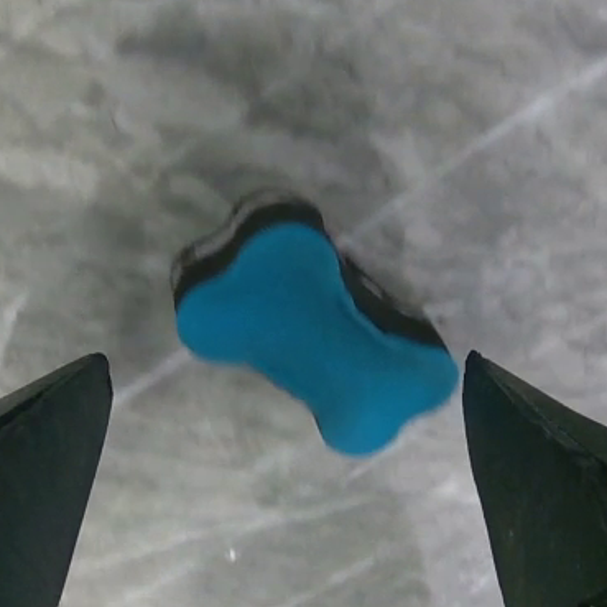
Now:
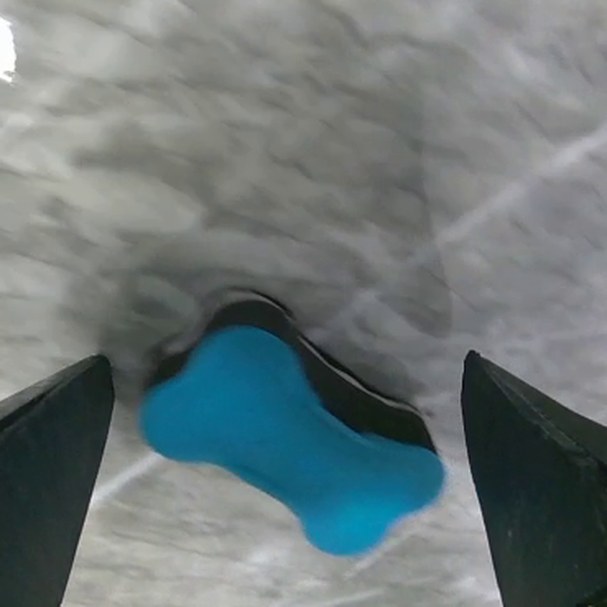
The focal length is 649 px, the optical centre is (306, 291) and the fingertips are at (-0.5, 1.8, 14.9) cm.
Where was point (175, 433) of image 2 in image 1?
[209, 334]
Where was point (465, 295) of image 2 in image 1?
[485, 206]
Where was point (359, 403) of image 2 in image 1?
[382, 308]
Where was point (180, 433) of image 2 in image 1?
[214, 334]
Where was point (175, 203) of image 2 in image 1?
[218, 98]
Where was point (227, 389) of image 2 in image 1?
[265, 289]
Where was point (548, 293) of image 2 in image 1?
[559, 206]
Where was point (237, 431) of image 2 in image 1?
[272, 330]
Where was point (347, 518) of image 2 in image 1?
[365, 419]
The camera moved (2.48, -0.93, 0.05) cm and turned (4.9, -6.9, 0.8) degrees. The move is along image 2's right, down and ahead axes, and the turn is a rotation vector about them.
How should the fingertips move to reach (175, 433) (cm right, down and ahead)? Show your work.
Same point in image 1: (209, 334)
Lens distortion: small
With the camera's turn undone = (209, 334) rotated by (-4.9, 6.9, -0.8) degrees = (288, 390)
Parallax in x = 288 - 175 = 113 px
Pixels from centre = 288 - 306 = -18 px
Depth = (focal length * move right - pixels from centre * move ahead) / parallax = (649 * 2.48 - (-18) * 0.05) / 113 = (1609.52 - (-0.9)) / 113 = 1610.42 / 113 = 14.3 cm
Right of the camera = (x - centre x) * depth / focal length = (175 - 306) * 14.3 / 649 = -2.9 cm
Down from the camera = (y - centre y) * depth / focal length = (433 - 291) * 14.3 / 649 = 3.1 cm
From the fingertips = (right, down, depth) - fingertips = (-2.9, 3.1, 14.3) - (-0.5, 1.8, 14.9) = (-2.4, 1.3, -0.6) cm
Would the fingertips close on that exact spot? maybe
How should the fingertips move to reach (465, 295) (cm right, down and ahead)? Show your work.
Same point in image 1: (485, 206)
Lens distortion: small
With the camera's turn undone = (485, 206) rotated by (-4.9, 6.9, -0.8) degrees = (570, 257)
Parallax in x = 570 - 465 = 105 px
Pixels from centre = 570 - 306 = 264 px
Depth = (focal length * move right - pixels from centre * move ahead) / parallax = (649 * 2.48 - 264 * 0.05) / 105 = (1609.52 - 13.2) / 105 = 1596.32 / 105 = 15.2 cm
Right of the camera = (x - centre x) * depth / focal length = (465 - 306) * 15.2 / 649 = 3.7 cm
Down from the camera = (y - centre y) * depth / focal length = (295 - 291) * 15.2 / 649 = 0.1 cm
From the fingertips = (right, down, depth) - fingertips = (3.7, 0.1, 15.2) - (-0.5, 1.8, 14.9) = (4.2, -1.7, 0.3) cm
Would the fingertips close on that exact spot? no
